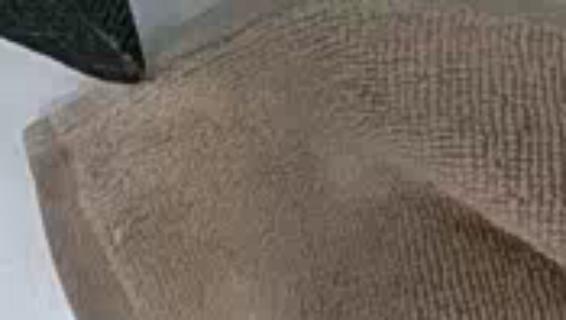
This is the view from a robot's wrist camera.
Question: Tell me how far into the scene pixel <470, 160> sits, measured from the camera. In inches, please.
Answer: Approx. 6.7 in.

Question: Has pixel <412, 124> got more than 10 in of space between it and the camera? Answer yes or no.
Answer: No.

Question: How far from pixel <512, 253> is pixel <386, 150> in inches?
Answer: Approx. 1.7 in.

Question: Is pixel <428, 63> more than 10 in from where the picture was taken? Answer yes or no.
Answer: No.

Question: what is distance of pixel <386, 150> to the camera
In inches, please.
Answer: Approx. 7.2 in.

